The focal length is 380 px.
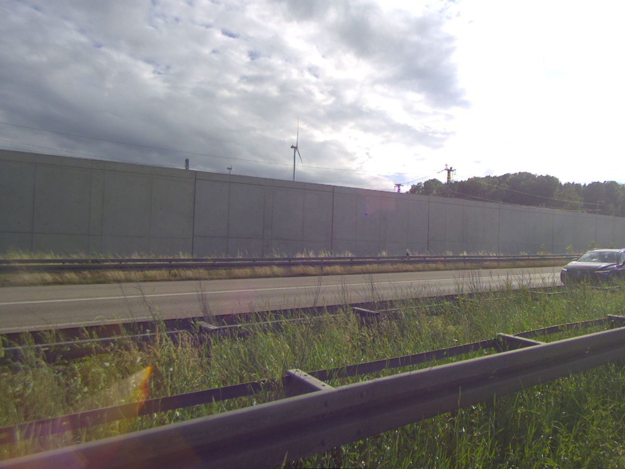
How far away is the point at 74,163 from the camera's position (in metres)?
20.9

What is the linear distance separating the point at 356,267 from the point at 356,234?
807 centimetres

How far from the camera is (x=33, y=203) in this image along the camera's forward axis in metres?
20.0

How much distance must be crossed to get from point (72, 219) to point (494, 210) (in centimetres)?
3572

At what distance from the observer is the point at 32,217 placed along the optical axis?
65.8 feet

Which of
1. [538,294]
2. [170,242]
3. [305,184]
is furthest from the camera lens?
[305,184]

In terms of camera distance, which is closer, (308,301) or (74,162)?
(308,301)

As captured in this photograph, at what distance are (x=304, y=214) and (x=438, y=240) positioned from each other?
544 inches

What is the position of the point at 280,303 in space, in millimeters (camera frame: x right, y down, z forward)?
(-794, 1655, 9639)

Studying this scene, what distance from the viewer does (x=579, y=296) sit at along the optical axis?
5326 millimetres

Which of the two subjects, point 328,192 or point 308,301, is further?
point 328,192

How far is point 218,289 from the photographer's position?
1249cm

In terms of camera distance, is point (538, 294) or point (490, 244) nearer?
point (538, 294)

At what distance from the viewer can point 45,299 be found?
10.3 metres

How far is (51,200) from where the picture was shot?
2041 centimetres

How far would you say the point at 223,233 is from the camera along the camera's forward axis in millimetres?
24754

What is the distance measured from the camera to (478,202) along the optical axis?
37061 millimetres

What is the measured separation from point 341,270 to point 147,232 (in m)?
11.4

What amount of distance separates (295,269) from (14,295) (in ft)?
38.8

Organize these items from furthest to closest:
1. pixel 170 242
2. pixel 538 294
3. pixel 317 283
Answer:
pixel 170 242 → pixel 317 283 → pixel 538 294

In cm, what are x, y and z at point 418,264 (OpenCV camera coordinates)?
(687, 186, 2457)

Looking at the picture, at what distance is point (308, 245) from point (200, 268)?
1101 cm

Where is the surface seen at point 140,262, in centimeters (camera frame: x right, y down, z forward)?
(-740, 114, 1686)
